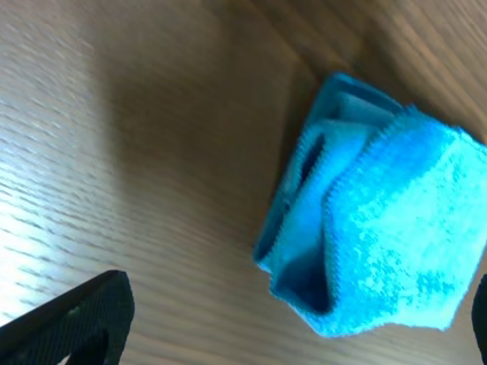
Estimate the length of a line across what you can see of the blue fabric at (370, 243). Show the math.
Physical size ≈ 11.6 cm
Edge pixels: (332, 337), (424, 115)
Apparent size = √((424 - 332)² + (337 - 115)²) = 240 px
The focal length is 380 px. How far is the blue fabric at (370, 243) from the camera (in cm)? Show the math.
Distance from the camera = focal length × physical size / apparent size = 380 × 11.6 / 240 = 18.4 cm
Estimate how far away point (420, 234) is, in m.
0.211
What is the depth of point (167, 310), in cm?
18.9
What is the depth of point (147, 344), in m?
0.188
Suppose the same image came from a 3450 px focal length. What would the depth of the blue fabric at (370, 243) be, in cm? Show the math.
Distance from the camera = focal length × physical size / apparent size = 3450 × 11.6 / 240 = 166.8 cm
